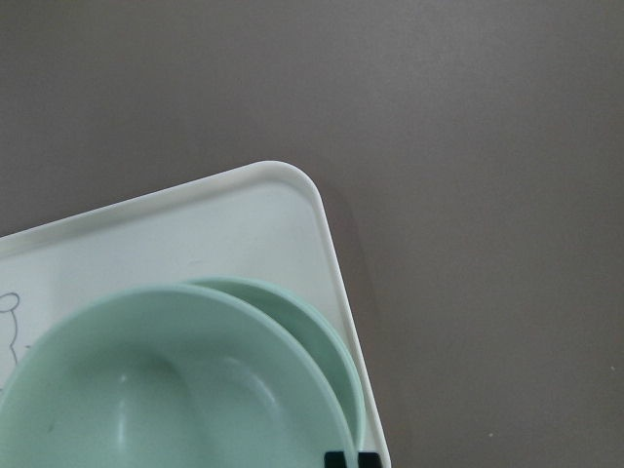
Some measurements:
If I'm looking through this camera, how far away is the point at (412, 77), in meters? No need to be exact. Around 0.29 m
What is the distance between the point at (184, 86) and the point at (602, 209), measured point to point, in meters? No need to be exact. Around 0.28 m
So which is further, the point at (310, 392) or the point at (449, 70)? The point at (449, 70)
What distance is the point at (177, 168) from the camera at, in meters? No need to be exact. Around 0.30 m
